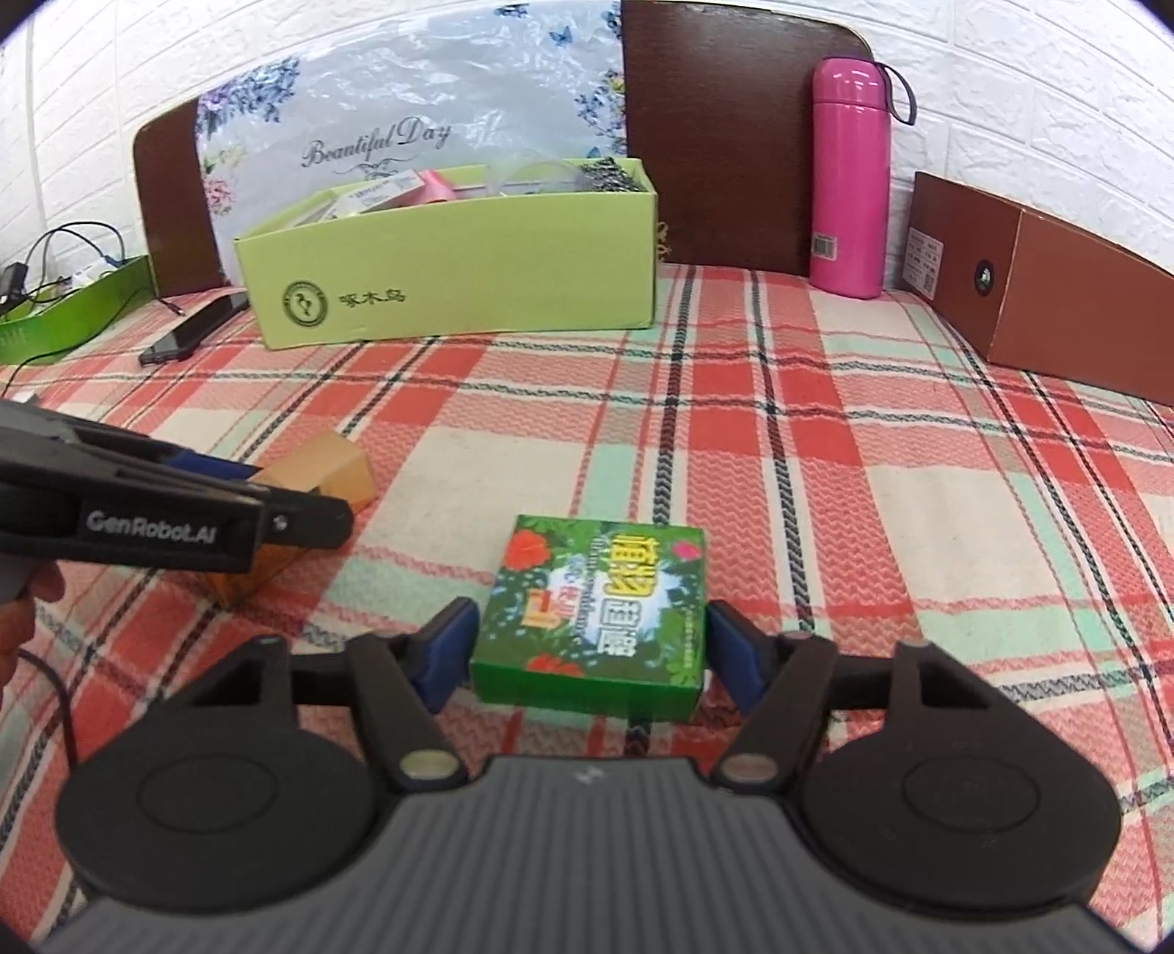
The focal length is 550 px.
What depth does the camera see the large green box at pixel column 548, row 260 at? Answer in centimeters. Roughly is fine. Tell me briefly. -> 30 cm from the camera.
3 cm wide hole, the small green box at pixel column 593, row 621 pass or not
Yes or no? -> No
From where the camera stands, is the floral plastic sheet at pixel column 519, row 81 or the small green box at pixel column 593, row 621 closer? Tell me briefly. -> The nearer one is the small green box.
quick check: the brown box at pixel column 328, row 465 or the pink flask at pixel column 853, row 91 closer to cam? Tell me briefly. -> The brown box, by the look of it.
